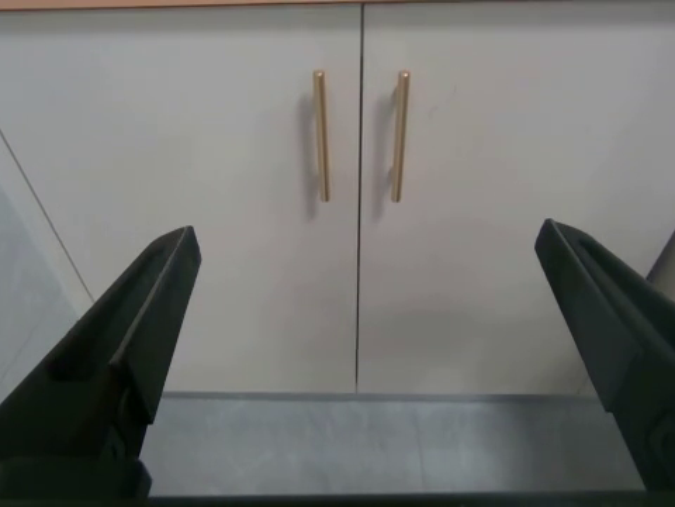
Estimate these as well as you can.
When the spot at (266, 407) and the spot at (227, 307) are compared by distance to the camera, the closer is the spot at (227, 307).
The estimated depth of the spot at (155, 468) from the camera is 831 millimeters.
Checking the spot at (146, 182) against the spot at (526, 404), the one with less depth is the spot at (146, 182).
distance from the spot at (227, 307) to the spot at (155, 468) is roughly 409 millimeters
The straight-line distance between the spot at (526, 404) and the spot at (554, 155) is 597 millimeters.
distance from the spot at (146, 182) to the spot at (266, 407) is roughly 561 millimeters
